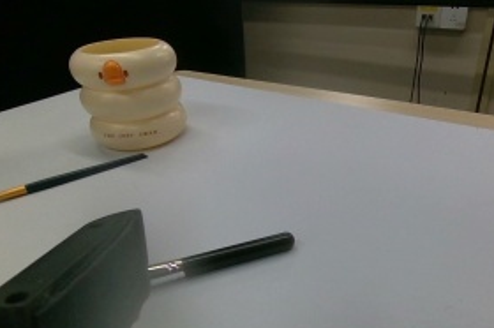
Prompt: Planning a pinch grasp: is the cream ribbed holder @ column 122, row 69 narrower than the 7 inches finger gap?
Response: yes

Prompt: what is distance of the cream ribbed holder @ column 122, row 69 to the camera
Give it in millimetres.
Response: Roughly 348 millimetres.

